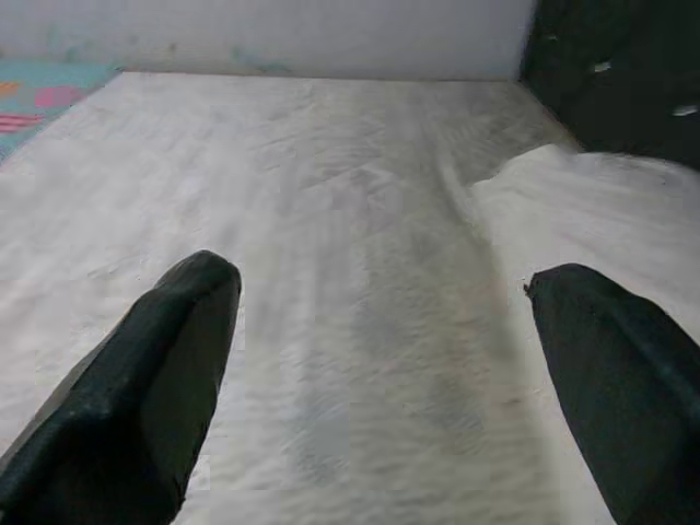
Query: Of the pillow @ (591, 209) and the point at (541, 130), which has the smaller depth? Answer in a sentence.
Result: Of the point at (541, 130) and the pillow @ (591, 209), the one nearer the lens is the pillow @ (591, 209).
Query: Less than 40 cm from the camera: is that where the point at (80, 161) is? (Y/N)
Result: N.
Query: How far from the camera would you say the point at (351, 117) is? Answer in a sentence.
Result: From the viewpoint of this photo, the point at (351, 117) is 110.5 cm away.
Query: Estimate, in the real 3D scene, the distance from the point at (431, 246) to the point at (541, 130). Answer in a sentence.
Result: distance from the point at (431, 246) to the point at (541, 130) is roughly 56.2 cm
